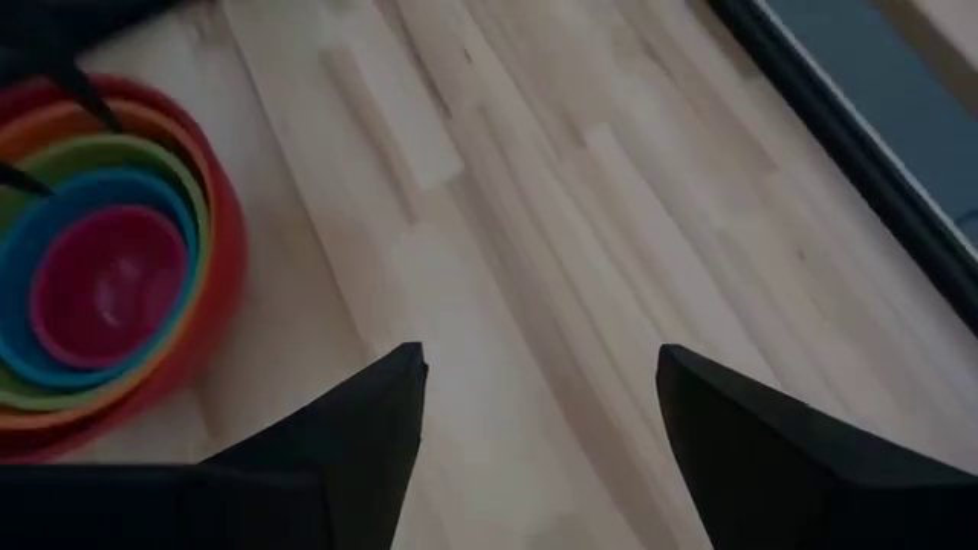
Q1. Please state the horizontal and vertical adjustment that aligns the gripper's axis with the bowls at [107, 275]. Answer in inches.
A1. Left 12.5 inches, then down 3.1 inches

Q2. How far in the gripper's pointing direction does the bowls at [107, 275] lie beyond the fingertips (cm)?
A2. 26.7 centimeters

